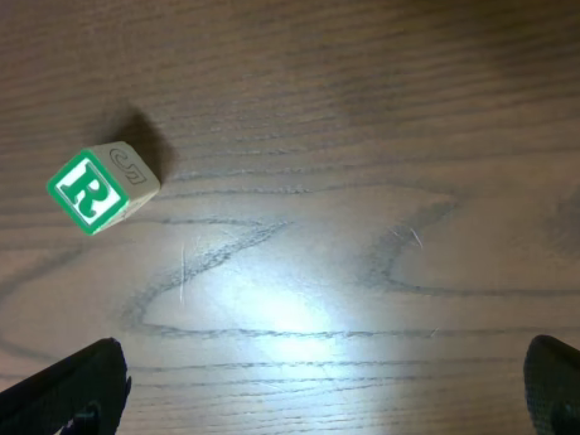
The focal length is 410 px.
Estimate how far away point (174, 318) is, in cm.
22.6
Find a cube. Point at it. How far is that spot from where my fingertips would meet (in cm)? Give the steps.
Where the fingertips would meet: pixel (318, 369), depth ≈ 9.5 cm
Cube: pixel (105, 183), depth ≈ 17.7 cm
Ahead = object depth − fingertip depth = 17.7 − 9.5 = 8.2 cm
Right of the fingertips ≈ -9.2 cm
Down from the fingertips ≈ -5.0 cm
Total distance = √(ahead² + right² + down²) = √(8.2² + (-9.2)² + (-5.0)²) = 13.3 cm
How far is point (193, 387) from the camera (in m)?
0.237
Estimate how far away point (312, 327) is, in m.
0.218
